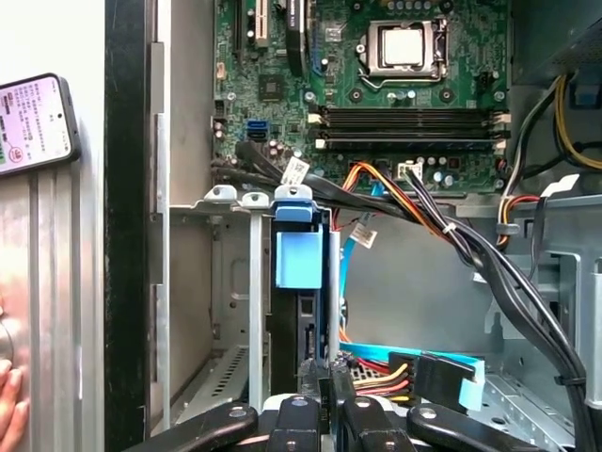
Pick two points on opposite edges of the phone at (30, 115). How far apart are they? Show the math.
Real size ≈ 7.8 cm
Edge pixels: (23, 80), (41, 166)
Size in the image = √((41 - 23)² + (166 - 80)²) = 88 px
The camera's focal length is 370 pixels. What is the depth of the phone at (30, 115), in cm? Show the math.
Depth = focal length × real size / size in the image = 370 × 7.8 / 88 = 32.8 cm
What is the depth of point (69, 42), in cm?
33.4
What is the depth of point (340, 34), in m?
0.310
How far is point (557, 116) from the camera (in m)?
0.282
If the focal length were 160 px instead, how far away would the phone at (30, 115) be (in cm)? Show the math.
Depth = focal length × real size / size in the image = 160 × 7.8 / 88 = 14.2 cm
